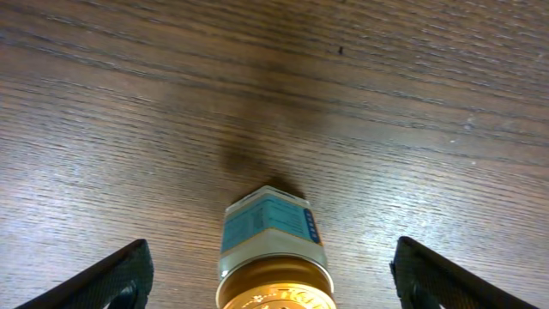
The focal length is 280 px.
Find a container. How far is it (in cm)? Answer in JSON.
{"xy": [275, 277], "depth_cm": 8.4}
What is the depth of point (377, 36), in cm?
10.6
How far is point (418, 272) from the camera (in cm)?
7.9
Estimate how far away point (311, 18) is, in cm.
10.1
